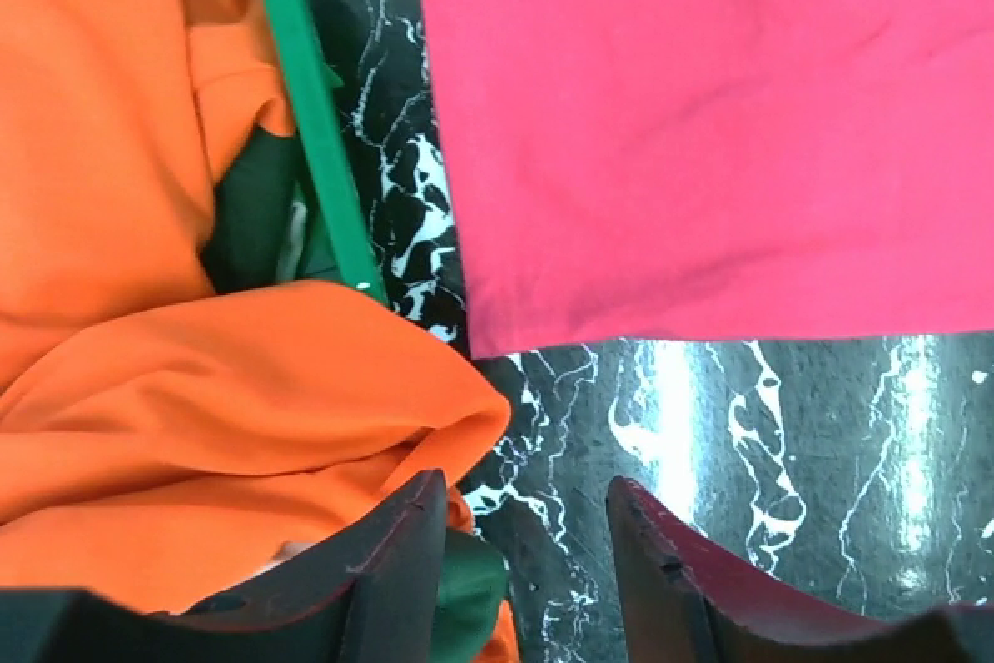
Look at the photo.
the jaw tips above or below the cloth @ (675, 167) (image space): Below.
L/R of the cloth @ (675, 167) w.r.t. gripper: Right.
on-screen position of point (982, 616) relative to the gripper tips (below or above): Below.
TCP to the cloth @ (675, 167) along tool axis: 0.171 m.
